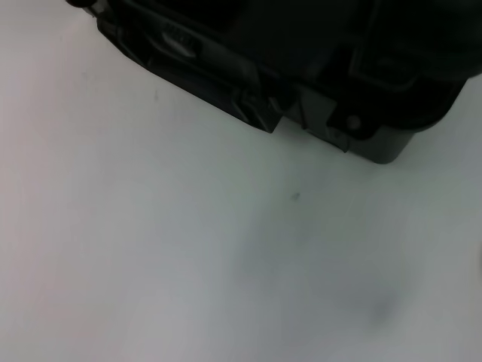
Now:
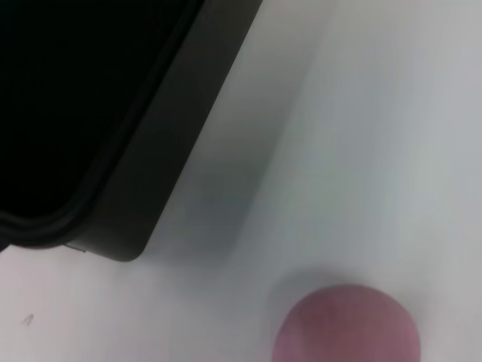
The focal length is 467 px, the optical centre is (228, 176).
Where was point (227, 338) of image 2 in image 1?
[449, 236]
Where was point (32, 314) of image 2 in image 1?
[298, 192]
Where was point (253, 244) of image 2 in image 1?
[480, 168]
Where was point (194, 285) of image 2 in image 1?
[427, 192]
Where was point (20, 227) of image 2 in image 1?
[404, 113]
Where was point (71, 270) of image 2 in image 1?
[331, 165]
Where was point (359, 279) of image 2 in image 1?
out of view
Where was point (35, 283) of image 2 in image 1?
[304, 171]
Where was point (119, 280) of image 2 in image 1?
[367, 179]
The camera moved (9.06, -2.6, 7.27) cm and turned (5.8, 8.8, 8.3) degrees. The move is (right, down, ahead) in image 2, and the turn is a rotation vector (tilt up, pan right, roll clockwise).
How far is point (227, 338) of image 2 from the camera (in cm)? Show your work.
Same point in image 1: (449, 236)
Lens distortion: small
With the camera's turn undone = (449, 236) rotated by (-5.8, -8.8, -8.3) degrees = (378, 253)
Shift in x = 378 - 227 = 151 px
Pixels from centre = 378 - 228 = 150 px
Depth = (focal length * move right - pixels from centre * move ahead) / shift = (467 * 9.06 - 150 * 7.27) / 151 = (4231.02 - 1090.5) / 151 = 3140.52 / 151 = 20.8 cm
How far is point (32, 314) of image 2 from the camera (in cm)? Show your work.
Same point in image 1: (298, 192)
Lens distortion: small
With the camera's turn undone = (298, 192) rotated by (-5.8, -8.8, -8.3) degrees = (231, 234)
Shift in x = 231 - 32 = 199 px
Pixels from centre = 231 - 228 = 3 px
Depth = (focal length * move right - pixels from centre * move ahead) / shift = (467 * 9.06 - 3 * 7.27) / 199 = (4231.02 - 21.81) / 199 = 4209.21 / 199 = 21.2 cm
